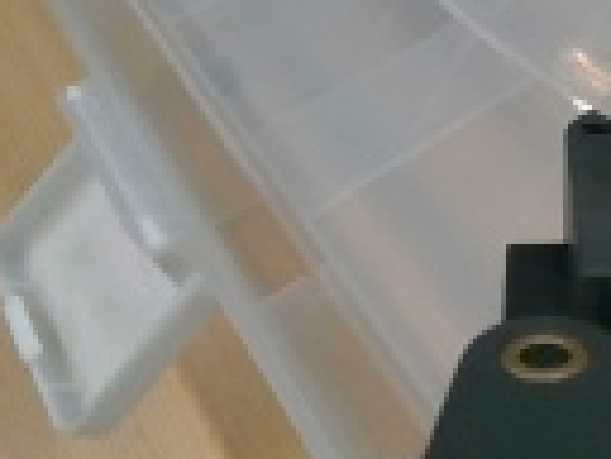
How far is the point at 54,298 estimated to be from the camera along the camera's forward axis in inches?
10.77

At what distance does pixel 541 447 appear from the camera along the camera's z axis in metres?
0.061

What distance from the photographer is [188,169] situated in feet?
0.785

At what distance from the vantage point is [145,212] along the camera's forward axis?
0.756ft

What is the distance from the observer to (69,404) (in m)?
0.252

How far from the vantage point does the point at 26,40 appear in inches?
17.90

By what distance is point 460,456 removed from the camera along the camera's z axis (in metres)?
0.061

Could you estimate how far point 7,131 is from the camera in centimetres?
42.3

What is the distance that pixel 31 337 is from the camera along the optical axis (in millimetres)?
263
